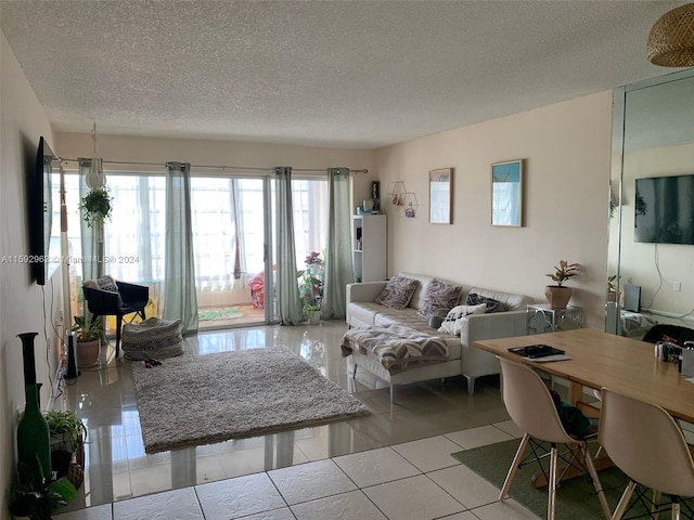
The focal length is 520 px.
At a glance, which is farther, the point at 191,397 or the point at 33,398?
the point at 191,397

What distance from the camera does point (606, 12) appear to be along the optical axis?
8.48 feet

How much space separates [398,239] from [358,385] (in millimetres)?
3070

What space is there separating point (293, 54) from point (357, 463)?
2.56m

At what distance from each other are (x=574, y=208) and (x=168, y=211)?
4654 millimetres

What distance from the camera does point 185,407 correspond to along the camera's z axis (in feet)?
13.5

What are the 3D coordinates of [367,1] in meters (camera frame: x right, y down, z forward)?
(0.09, -1.20, 2.41)

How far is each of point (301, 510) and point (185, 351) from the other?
3.58 meters

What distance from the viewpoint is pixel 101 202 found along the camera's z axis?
17.5 ft

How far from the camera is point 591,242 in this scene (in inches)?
169

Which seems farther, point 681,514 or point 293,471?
point 293,471

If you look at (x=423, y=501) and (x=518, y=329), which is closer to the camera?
(x=423, y=501)

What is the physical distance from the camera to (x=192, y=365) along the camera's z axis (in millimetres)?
5289

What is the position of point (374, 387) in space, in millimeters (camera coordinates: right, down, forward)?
(248, 1141, 4633)

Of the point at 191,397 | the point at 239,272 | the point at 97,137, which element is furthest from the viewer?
the point at 239,272

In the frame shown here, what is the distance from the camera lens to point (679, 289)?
3.72 meters

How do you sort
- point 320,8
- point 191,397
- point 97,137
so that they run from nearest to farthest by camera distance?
point 320,8 → point 191,397 → point 97,137

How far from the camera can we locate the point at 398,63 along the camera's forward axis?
337cm

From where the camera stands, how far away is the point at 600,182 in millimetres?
4215

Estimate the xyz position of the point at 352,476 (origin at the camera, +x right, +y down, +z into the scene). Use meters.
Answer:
(0.04, 1.29, 3.07)

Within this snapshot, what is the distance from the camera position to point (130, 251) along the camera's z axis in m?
6.55

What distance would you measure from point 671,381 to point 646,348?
65 centimetres

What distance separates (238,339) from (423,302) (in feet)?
7.71
